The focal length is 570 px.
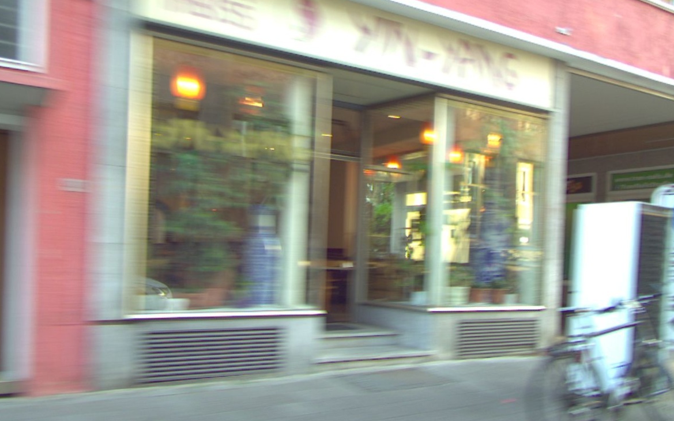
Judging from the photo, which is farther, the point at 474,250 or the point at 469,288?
the point at 474,250

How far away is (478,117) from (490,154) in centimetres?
55

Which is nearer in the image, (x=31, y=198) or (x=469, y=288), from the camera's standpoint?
(x=31, y=198)

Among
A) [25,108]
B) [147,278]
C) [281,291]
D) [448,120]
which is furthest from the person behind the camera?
[448,120]

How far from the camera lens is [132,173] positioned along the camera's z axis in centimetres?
496

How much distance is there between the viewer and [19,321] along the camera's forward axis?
429 cm

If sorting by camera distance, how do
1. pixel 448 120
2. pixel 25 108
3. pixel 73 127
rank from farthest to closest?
1. pixel 448 120
2. pixel 73 127
3. pixel 25 108

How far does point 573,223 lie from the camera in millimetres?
6259

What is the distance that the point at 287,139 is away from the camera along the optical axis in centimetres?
592

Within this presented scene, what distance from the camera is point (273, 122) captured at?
5980mm

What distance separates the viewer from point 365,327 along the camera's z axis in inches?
273

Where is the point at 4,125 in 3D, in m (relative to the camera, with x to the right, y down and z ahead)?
(-2.85, -0.71, 4.60)

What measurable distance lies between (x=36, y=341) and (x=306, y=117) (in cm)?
352

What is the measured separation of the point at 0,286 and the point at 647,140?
46.9ft

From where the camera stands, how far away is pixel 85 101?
4.72 meters

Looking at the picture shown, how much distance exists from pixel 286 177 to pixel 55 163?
233 centimetres

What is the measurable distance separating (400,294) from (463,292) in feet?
2.77

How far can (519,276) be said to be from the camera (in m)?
8.34

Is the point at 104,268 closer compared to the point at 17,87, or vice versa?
the point at 17,87

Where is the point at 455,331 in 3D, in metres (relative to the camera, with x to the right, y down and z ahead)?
(1.44, 1.44, 7.19)

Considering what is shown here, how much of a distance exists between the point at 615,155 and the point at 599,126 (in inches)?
125

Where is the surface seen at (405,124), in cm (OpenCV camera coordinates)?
(111, -138, 988)

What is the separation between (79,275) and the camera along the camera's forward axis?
182 inches
